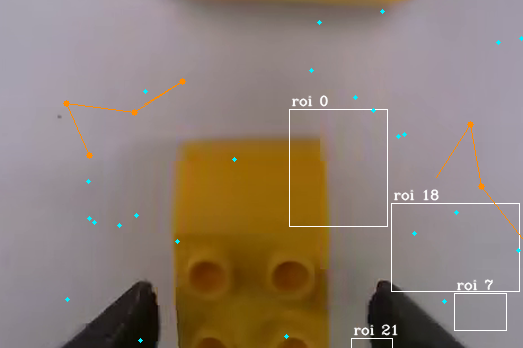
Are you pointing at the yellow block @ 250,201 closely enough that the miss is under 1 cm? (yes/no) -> no
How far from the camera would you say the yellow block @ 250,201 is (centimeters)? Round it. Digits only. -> 9
